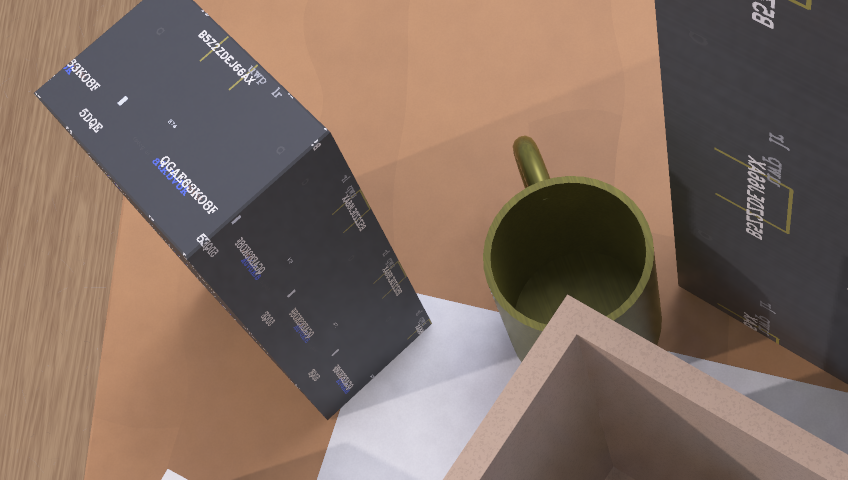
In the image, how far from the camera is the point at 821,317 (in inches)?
22.51

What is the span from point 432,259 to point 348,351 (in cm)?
7.6

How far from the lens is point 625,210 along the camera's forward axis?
0.592 meters

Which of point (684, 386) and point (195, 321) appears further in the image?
point (195, 321)

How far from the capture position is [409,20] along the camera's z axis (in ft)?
2.392

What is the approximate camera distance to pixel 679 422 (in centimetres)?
48.7

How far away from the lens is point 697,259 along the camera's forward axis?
605mm

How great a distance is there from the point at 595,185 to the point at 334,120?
170 mm

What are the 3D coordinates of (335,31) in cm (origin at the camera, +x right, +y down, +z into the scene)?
(-4.4, -10.3, 73.5)

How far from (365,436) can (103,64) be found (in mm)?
214

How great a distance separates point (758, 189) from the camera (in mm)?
507

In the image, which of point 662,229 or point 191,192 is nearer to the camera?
point 191,192

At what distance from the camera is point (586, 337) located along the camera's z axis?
1.539ft

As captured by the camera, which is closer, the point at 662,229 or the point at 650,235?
the point at 650,235

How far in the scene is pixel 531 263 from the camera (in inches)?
25.57

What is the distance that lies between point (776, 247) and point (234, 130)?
0.200m

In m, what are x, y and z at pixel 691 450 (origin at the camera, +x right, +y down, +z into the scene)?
(0.092, 0.072, 0.511)
